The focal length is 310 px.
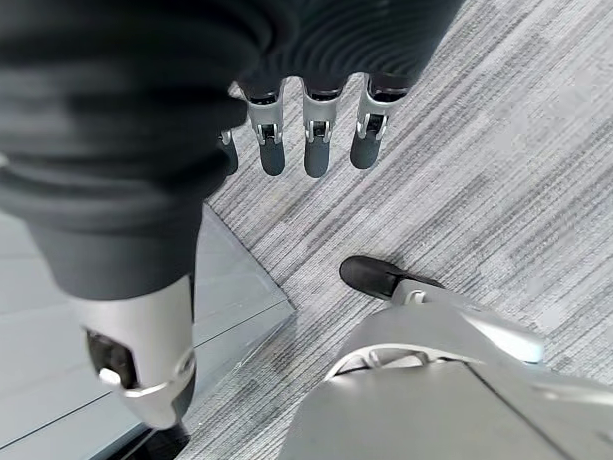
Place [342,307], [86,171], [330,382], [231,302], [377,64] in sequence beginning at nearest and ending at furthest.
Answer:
1. [86,171]
2. [377,64]
3. [330,382]
4. [231,302]
5. [342,307]

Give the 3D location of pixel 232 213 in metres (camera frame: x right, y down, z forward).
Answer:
(-0.155, -0.035, 0.650)

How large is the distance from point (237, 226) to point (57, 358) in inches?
17.73

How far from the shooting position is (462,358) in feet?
0.421

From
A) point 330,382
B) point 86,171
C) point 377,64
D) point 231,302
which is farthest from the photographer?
point 231,302

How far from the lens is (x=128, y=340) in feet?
0.207

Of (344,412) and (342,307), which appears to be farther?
(342,307)

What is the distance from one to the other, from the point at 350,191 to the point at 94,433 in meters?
0.503

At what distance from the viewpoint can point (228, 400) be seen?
631 millimetres

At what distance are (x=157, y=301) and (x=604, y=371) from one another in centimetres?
71.3

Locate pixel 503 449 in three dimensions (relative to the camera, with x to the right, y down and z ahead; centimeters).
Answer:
(5.0, 5.5, 8.0)

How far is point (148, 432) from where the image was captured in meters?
0.246

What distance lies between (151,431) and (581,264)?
0.639 meters

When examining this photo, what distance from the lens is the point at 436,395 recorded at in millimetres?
108

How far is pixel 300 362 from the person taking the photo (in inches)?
23.61

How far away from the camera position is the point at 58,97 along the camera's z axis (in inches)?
1.55

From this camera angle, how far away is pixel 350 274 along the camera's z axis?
1.867 feet

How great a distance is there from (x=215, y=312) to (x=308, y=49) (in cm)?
36.8

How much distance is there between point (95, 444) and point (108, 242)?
0.746 ft

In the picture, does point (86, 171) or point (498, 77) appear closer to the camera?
point (86, 171)

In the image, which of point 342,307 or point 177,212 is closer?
point 177,212

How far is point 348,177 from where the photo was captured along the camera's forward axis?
1.973 feet

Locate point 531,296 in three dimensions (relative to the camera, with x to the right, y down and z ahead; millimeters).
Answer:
(366, 109, 538)
